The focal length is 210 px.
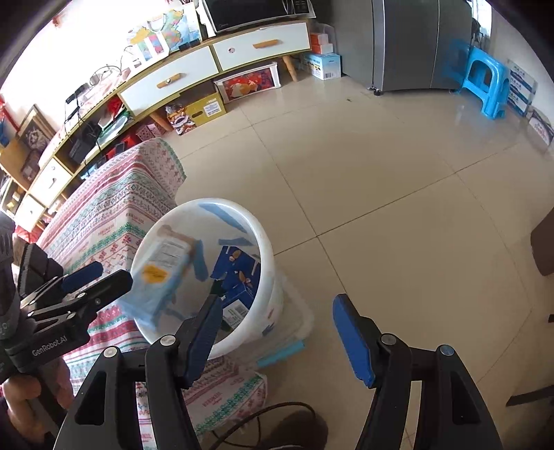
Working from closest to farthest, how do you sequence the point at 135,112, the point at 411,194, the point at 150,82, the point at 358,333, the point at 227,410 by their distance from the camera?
1. the point at 358,333
2. the point at 227,410
3. the point at 411,194
4. the point at 150,82
5. the point at 135,112

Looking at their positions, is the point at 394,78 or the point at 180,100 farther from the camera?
the point at 180,100

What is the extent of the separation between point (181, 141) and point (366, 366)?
110.1 centimetres

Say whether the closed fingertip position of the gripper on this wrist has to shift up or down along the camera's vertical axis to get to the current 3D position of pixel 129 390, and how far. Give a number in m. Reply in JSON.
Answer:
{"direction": "down", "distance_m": 0.017}

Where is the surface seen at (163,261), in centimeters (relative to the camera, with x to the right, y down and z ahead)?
(-16.2, 2.5, 26.9)

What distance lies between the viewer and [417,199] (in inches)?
21.26

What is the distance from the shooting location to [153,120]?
0.876 meters

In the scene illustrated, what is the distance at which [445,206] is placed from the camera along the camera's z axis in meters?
0.512

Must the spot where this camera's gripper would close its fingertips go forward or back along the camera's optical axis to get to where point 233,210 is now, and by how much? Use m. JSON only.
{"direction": "forward", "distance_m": 0.110}

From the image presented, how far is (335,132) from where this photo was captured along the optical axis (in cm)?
70.8

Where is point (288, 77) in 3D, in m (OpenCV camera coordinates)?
(0.055, -0.953, 0.942)

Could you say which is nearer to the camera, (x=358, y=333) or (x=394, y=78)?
(x=358, y=333)

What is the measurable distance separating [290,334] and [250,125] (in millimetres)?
826

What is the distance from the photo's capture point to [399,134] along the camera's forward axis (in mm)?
664

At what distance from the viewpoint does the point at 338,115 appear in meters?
0.756

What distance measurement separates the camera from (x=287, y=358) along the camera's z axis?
43.3 centimetres

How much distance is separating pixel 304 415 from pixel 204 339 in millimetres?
459

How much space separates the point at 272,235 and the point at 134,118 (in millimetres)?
952

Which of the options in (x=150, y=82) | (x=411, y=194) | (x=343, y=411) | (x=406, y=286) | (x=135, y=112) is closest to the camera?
(x=343, y=411)

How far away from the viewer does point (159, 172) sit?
43.3cm

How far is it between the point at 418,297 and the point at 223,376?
0.470m

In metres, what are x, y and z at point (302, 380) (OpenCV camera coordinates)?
(0.053, 0.308, 0.406)

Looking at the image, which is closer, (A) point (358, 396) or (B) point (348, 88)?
(A) point (358, 396)

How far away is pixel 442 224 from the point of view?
0.494 m

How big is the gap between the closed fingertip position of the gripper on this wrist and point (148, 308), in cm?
14.7

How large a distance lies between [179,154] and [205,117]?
23.8 cm

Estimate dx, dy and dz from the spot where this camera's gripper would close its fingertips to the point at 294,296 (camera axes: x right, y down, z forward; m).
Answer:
(0.028, 0.061, 0.255)
